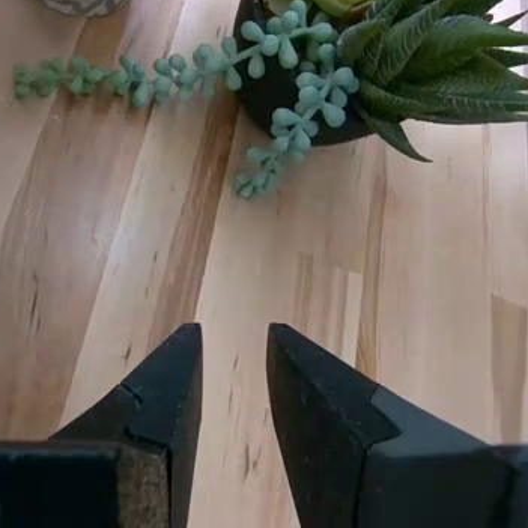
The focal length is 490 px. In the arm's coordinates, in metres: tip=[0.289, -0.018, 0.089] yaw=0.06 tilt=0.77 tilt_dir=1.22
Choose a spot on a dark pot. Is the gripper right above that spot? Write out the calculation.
Dark pot: pixel (268, 92)
Spot straight below the gripper: (133, 386)
Error right in the image ≈ 0.047 m
Error up in the image ≈ 0.126 m
Image right, in the arm's axes = (cos(yaw), sin(yaw)) = (cos(0.06), sin(0.06)) = (0.998, 0.060)
Image up, in the arm's axes = (-sin(yaw), cos(yaw)) = (-0.060, 0.998)
Move = error right × image right + error up × image up = 0.047 × (0.998, 0.060) + 0.126 × (-0.060, 0.998) = (0.039, 0.129) m
New position = tip + move = (0.289, -0.018) + (0.039, 0.129) = (0.328, 0.111) m
Distance to move = √(0.039² + 0.129²) = 0.135 m
Lined up (within 0.02 m)? 0.135 ≥ 0.02, so no
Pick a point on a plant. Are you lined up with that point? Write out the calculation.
Plant: pixel (427, 56)
Spot straight below the gripper: (133, 386)
Error right in the image ≈ 0.083 m
Error up in the image ≈ 0.111 m
Image right, in the arm's axes = (cos(yaw), sin(yaw)) = (cos(0.06), sin(0.06)) = (0.998, 0.060)
Image up, in the arm's axes = (-sin(yaw), cos(yaw)) = (-0.060, 0.998)
Move = error right × image right + error up × image up = 0.083 × (0.998, 0.060) + 0.111 × (-0.060, 0.998) = (0.076, 0.116) m
New position = tip + move = (0.289, -0.018) + (0.076, 0.116) = (0.365, 0.098) m
Distance to move = √(0.076² + 0.116²) = 0.139 m
Lined up (within 0.02 m)? 0.139 ≥ 0.02, so no
